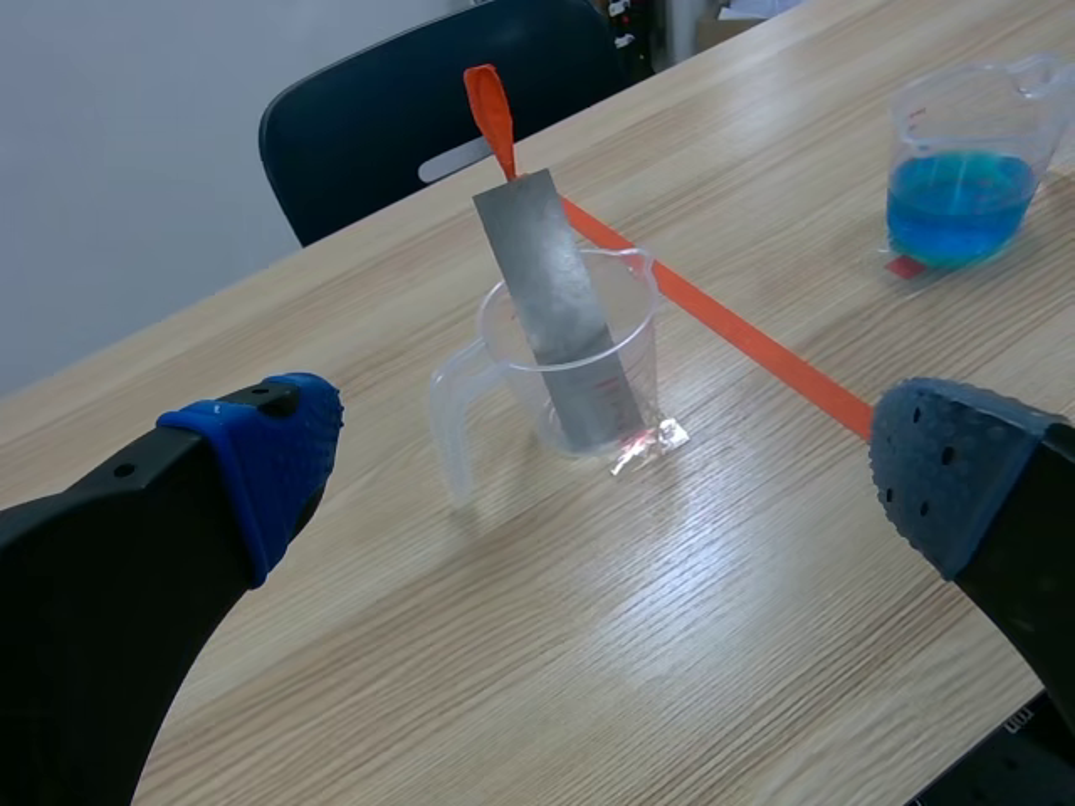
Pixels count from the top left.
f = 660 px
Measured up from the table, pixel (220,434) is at 23.7 cm.
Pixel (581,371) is 8.1 cm above the table.
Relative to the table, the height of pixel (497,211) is 11.7 cm.
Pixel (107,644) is 23.6 cm above the table.
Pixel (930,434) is 20.8 cm above the table.
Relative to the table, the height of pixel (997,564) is 20.3 cm.
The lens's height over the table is 29.1 cm.
